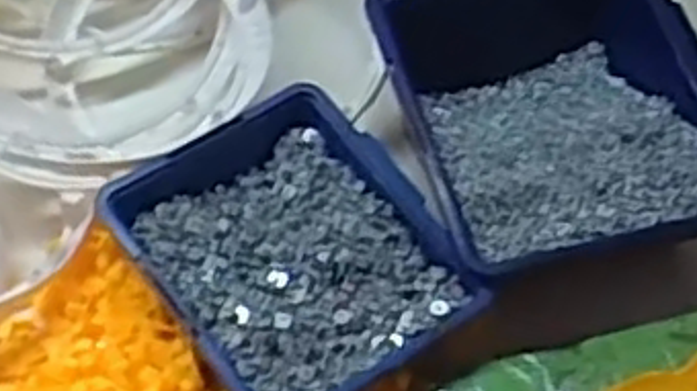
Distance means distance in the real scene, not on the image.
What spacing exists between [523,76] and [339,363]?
20.5 centimetres

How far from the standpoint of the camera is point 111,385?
1.748 feet

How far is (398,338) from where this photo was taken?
53.0 cm

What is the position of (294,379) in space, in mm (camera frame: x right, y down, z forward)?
(-22, 76, 516)

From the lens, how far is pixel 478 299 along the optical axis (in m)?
0.532

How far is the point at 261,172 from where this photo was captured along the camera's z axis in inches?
22.78

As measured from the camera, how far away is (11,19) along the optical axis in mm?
679

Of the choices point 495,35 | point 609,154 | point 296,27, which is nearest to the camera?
point 609,154

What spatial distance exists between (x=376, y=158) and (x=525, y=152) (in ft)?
0.226

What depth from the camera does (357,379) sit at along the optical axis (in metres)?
0.514

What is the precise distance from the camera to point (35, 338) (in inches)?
22.23

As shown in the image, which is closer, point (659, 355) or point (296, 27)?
point (659, 355)

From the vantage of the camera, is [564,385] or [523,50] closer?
[564,385]

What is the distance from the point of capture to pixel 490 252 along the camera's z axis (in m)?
0.550

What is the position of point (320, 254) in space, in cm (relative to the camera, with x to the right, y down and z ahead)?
(-1.2, 2.6, 55.3)

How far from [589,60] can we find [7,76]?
0.302m

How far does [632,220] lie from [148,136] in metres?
0.238

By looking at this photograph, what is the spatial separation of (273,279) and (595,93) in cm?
20.0

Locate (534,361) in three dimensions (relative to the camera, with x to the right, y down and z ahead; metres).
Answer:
(0.080, 0.072, 0.545)

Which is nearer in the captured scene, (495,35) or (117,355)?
(117,355)

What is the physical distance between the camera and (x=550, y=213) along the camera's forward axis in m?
0.557

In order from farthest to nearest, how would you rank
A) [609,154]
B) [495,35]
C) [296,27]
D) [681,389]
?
[296,27], [495,35], [609,154], [681,389]

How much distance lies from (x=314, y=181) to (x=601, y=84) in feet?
0.547
